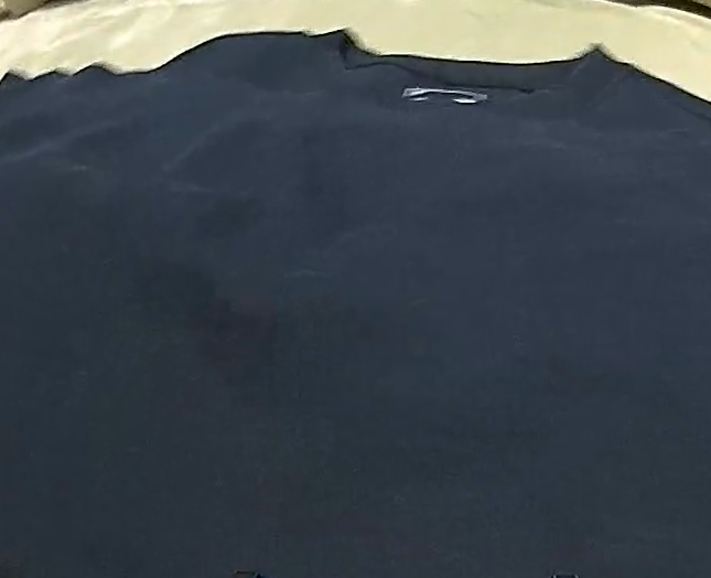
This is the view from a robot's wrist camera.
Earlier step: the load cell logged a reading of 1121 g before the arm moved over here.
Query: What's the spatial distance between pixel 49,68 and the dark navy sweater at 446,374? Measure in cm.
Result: 46.2 cm.
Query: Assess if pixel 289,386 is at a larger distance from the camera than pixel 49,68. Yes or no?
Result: No.
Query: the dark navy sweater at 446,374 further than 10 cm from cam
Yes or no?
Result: Yes.
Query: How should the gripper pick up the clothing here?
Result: Pinch an edge gently and lift slowly.
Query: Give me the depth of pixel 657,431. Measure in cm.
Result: 15.9 cm.
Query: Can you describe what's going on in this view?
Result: A dark navy garment is spread out on a pale, cream-yellow surface and fills most of the view. Its neckline is near the top, with a small light-coloured mark or label just below it, and the fabric has a few soft wrinkles.
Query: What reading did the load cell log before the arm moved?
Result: The load cell logged 1121 g.
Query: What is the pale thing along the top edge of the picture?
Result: It is a cream-yellow surface that the dark item is lying on.
